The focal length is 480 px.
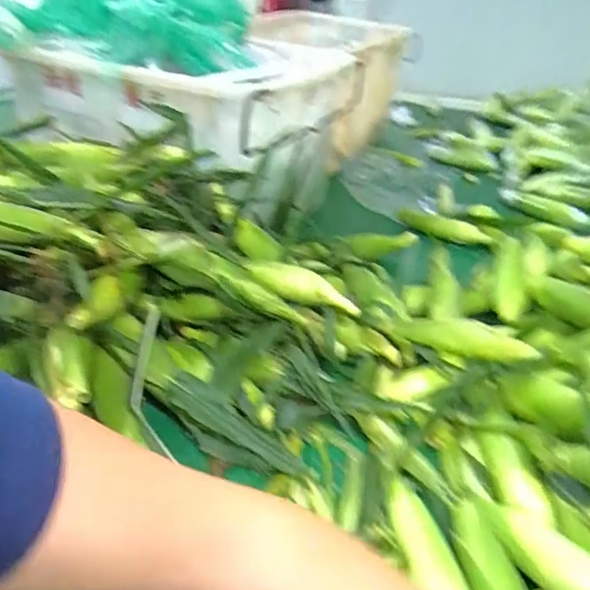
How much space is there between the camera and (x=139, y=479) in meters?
0.228

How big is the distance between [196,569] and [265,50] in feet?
3.374

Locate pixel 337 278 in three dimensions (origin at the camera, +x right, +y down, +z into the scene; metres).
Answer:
(0.078, -0.030, 0.877)

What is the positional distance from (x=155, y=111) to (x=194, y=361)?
1.446ft

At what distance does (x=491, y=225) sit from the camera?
109.2cm

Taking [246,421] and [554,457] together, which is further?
[246,421]

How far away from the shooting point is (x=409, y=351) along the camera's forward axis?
2.440ft

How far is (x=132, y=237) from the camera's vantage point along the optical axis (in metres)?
0.665

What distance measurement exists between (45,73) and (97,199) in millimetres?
364

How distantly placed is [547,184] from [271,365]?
3.764 feet

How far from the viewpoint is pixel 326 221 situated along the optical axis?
1.191 meters

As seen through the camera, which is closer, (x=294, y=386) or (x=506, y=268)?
(x=294, y=386)

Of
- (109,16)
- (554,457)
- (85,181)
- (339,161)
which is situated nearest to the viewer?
(554,457)

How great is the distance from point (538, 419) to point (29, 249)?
2.188ft

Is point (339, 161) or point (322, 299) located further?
point (339, 161)

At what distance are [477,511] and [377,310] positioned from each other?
303 mm

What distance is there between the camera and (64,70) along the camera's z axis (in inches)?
32.98

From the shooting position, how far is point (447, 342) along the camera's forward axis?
69.7 cm

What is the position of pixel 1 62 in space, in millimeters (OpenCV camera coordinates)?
(-545, -431, 895)

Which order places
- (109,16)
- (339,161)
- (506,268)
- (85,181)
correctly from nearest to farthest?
(85,181)
(109,16)
(506,268)
(339,161)

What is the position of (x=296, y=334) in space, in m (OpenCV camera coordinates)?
(0.003, 0.061, 0.739)

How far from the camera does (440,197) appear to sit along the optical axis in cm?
129.2

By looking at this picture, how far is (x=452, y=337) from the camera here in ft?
2.289
